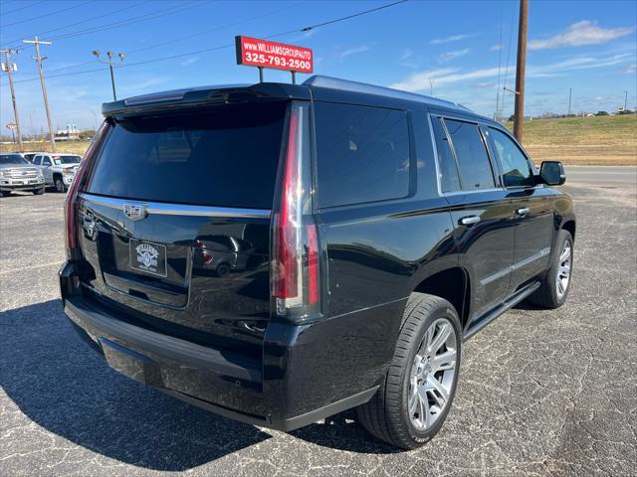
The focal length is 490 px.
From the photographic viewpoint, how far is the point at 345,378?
7.38 feet

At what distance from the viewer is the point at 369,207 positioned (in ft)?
7.78

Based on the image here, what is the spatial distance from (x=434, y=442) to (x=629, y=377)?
173 centimetres

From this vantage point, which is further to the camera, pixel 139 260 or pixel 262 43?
pixel 262 43

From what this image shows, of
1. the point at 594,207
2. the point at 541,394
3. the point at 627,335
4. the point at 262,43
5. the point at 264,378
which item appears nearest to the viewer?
the point at 264,378

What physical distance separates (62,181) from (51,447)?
1869 cm

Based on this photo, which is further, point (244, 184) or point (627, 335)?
point (627, 335)

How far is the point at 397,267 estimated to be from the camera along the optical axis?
2432 millimetres

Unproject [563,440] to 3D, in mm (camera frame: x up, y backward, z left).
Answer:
(-1150, -2777, -1393)

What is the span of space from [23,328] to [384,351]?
376 cm

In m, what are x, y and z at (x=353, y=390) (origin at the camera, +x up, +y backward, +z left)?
(-0.71, -2.30, -0.17)

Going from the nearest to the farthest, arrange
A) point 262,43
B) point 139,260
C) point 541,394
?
point 139,260 < point 541,394 < point 262,43

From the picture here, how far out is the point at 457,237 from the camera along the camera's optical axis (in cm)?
295

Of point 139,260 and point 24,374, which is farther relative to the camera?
point 24,374

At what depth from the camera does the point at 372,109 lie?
2580 mm

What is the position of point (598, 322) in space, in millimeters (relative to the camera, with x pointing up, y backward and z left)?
(-794, -4617, -2644)

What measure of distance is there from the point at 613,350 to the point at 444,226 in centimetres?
225

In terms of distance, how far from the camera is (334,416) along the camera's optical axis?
3072 mm

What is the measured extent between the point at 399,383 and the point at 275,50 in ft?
110

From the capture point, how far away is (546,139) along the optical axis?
5781cm

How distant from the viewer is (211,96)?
89.7 inches

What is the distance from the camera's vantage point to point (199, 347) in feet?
7.43

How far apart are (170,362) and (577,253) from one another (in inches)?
273
